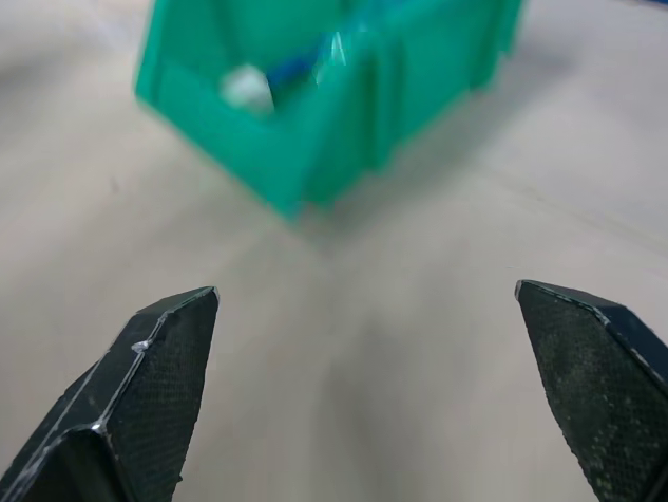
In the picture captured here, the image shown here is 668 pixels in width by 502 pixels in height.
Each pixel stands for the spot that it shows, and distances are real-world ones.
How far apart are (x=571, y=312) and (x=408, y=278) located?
8.3cm

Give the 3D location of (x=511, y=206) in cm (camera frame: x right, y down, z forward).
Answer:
(7.7, -1.9, 18.2)

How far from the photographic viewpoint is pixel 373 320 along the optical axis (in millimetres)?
151

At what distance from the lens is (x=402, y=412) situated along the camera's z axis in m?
0.13

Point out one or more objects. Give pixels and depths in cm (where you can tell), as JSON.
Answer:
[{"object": "coupler", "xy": [248, 87], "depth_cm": 22.2}, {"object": "bin", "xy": [335, 145]}]

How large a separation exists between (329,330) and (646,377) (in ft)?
0.33

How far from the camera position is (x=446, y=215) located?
0.593ft

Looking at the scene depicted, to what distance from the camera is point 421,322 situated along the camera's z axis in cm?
14.8

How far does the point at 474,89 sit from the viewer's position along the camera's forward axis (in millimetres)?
232

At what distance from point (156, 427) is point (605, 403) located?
0.245 ft

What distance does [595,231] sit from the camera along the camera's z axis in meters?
0.17

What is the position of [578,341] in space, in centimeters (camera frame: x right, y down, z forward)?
(4.6, 1.7, 7.7)

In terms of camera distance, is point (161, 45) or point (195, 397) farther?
point (161, 45)

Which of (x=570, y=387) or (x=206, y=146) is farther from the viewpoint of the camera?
(x=206, y=146)

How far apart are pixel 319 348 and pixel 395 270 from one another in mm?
44

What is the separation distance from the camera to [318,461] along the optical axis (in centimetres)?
12.2

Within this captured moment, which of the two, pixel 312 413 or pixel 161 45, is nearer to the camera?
pixel 312 413

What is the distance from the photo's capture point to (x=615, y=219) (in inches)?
6.86
